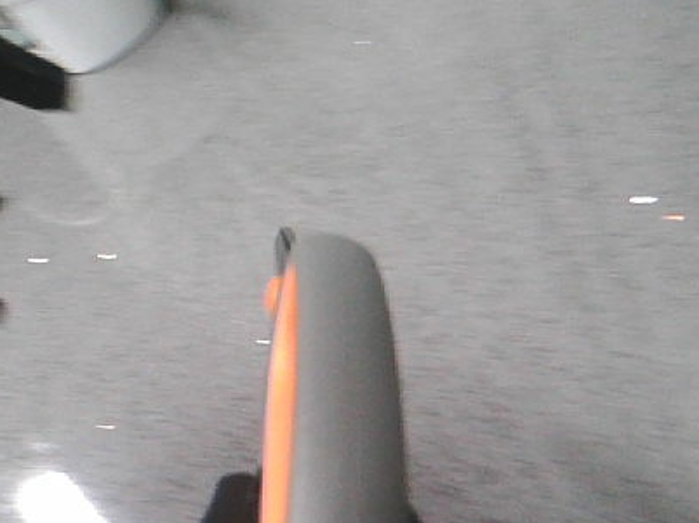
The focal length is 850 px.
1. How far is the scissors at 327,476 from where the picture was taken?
About 68 mm.
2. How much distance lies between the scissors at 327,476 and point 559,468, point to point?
About 320 mm.
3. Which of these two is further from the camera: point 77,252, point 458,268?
Point 77,252.
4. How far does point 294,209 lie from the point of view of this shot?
About 596 mm.
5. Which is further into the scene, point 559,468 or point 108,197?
Point 108,197.
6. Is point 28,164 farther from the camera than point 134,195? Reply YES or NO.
YES.
